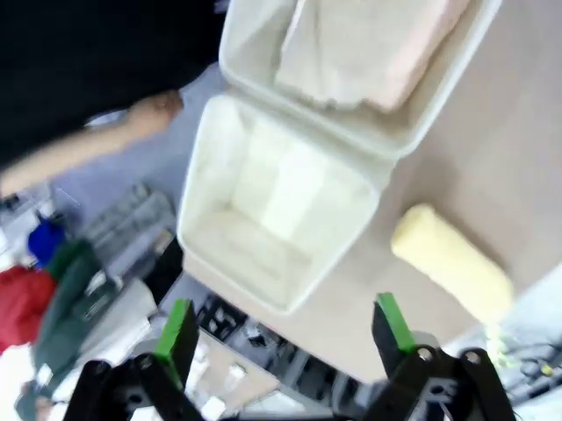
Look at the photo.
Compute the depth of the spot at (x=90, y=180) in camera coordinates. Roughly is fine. 253 cm
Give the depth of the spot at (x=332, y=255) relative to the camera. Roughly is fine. 37 cm
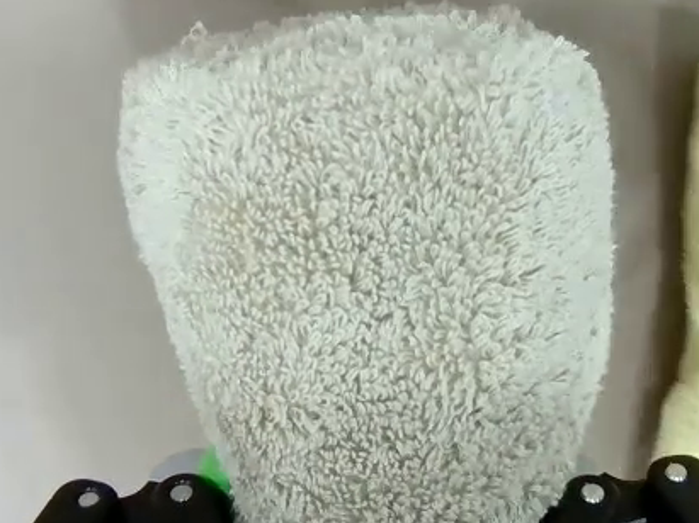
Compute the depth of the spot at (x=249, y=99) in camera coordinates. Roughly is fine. 8 cm
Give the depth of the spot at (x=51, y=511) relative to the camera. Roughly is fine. 9 cm
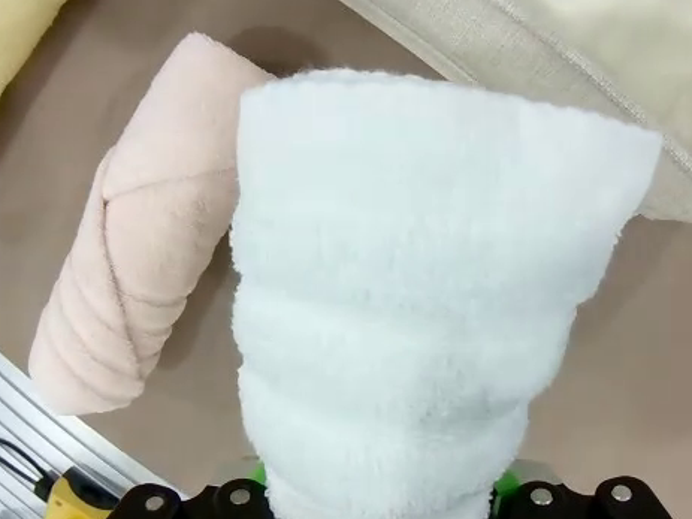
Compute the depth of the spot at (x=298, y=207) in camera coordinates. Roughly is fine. 8 cm
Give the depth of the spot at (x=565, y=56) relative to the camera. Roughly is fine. 17 cm
